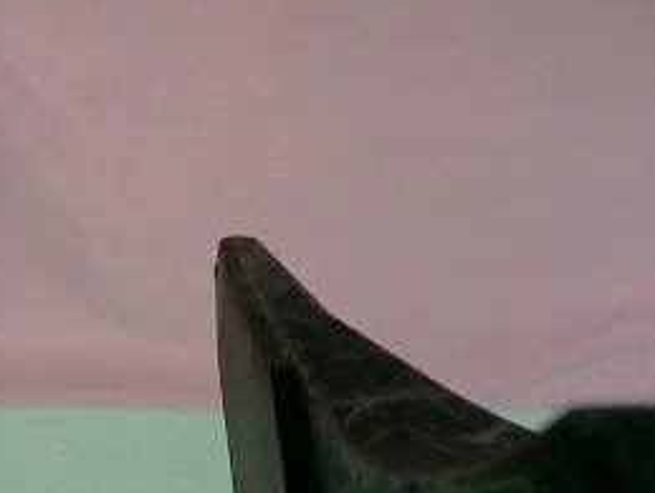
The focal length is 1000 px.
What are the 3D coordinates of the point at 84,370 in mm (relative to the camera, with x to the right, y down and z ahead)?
(-68, 35, 278)

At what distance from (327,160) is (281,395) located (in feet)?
0.625

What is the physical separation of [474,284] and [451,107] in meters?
0.063

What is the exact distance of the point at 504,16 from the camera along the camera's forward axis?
11.00 inches

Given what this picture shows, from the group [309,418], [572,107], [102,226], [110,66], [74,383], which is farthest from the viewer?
[572,107]

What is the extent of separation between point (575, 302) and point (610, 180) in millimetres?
43

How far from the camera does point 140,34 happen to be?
0.237 m

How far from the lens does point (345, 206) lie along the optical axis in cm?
28.8

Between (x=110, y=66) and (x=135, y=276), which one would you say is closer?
(x=110, y=66)

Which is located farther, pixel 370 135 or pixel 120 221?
pixel 370 135

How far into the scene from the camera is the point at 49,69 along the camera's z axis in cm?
23.1

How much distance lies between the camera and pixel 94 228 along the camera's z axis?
25.8cm

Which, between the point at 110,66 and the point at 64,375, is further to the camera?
the point at 64,375

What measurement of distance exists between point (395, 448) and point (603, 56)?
248mm

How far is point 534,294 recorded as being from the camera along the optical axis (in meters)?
0.336

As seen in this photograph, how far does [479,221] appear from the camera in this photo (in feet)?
1.024

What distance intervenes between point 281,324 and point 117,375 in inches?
7.37

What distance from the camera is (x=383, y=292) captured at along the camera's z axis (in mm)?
310

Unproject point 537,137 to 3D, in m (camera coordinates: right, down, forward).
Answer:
(0.060, -0.032, 0.306)

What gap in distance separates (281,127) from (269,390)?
0.580 feet

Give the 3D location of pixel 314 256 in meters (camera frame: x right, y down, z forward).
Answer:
(-0.004, 0.003, 0.292)

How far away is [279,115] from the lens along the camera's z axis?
265 mm

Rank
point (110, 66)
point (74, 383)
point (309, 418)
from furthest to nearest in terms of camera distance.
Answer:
point (74, 383)
point (110, 66)
point (309, 418)
